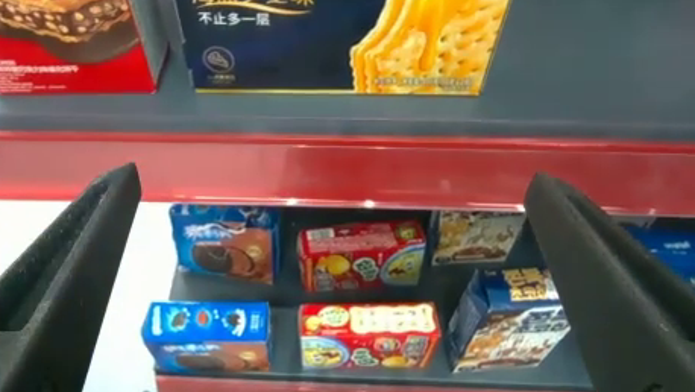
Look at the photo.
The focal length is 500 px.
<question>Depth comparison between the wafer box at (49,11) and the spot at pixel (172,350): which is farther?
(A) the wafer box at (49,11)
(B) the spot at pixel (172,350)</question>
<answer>(B)</answer>
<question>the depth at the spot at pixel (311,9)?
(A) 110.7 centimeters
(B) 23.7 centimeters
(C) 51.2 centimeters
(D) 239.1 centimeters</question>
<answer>(B)</answer>
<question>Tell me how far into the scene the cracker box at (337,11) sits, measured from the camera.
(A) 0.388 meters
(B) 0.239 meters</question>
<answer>(B)</answer>
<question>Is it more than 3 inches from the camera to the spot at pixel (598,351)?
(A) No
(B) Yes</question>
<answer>(B)</answer>
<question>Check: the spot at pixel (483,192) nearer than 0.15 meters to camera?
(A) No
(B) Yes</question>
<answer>(A)</answer>
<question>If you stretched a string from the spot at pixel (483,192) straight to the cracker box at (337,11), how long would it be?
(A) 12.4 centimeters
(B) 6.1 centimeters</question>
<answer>(A)</answer>
